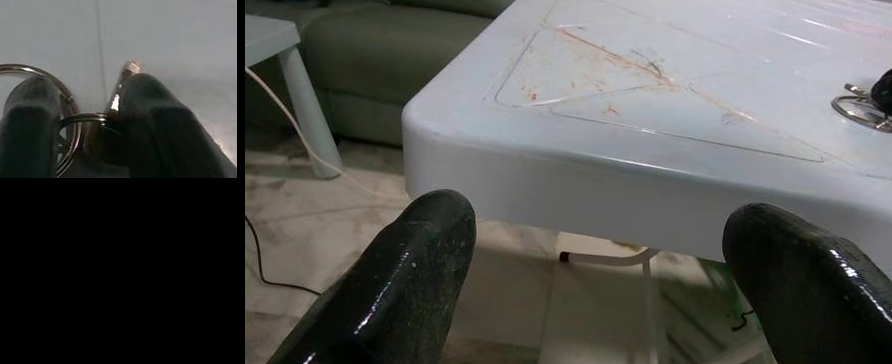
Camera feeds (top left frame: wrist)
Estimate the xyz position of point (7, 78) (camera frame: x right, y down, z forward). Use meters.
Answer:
(-0.036, -0.003, 0.117)

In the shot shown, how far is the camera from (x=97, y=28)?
13.7 cm

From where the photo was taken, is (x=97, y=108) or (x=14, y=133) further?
(x=97, y=108)

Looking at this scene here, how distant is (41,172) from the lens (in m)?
0.07

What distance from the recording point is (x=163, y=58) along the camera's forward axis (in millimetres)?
136

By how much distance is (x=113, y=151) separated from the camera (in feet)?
0.37

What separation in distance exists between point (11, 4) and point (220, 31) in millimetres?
82

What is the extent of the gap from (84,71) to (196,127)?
5.6 cm

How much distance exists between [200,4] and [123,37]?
4.2 cm

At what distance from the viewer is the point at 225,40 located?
150 mm

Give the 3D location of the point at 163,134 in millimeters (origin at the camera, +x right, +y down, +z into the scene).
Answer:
(8, 9, 74)

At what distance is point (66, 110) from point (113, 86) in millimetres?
18

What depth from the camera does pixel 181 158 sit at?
0.07 m

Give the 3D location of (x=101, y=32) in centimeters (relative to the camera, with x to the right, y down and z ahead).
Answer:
(-0.7, -2.1, 13.7)

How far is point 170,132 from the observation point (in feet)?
0.24

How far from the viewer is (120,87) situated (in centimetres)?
12.3

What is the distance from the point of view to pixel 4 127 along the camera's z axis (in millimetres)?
81

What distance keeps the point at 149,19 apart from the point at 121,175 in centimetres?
6.5
